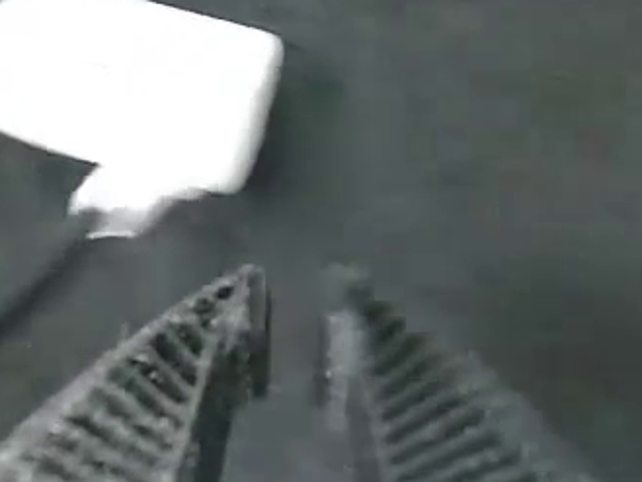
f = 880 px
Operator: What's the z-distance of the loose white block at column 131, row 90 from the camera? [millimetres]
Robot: 156 millimetres
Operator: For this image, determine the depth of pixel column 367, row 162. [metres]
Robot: 0.18 metres
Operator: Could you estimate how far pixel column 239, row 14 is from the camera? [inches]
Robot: 7 inches
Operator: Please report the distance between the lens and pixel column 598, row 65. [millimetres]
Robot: 182 millimetres
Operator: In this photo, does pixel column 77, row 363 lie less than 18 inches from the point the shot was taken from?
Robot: yes
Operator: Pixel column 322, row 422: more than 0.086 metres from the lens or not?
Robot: yes
